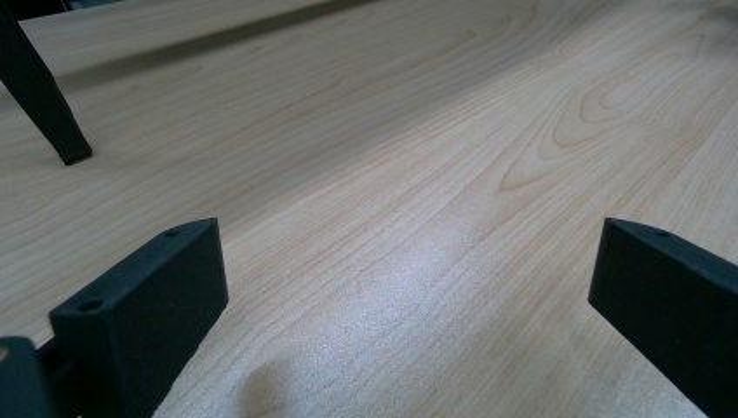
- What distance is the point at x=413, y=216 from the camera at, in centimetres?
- The camera is 20.2 cm from the point at x=413, y=216.
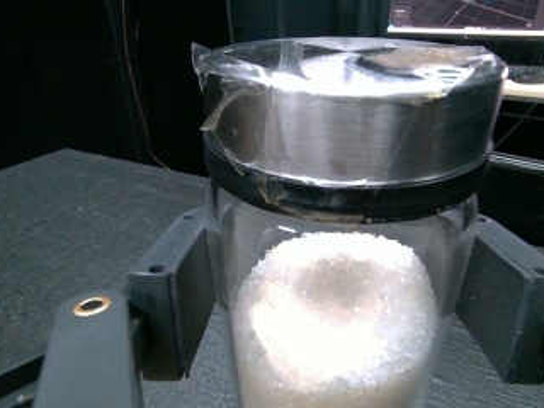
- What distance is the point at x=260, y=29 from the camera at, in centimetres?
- The camera is 113.1 cm from the point at x=260, y=29.
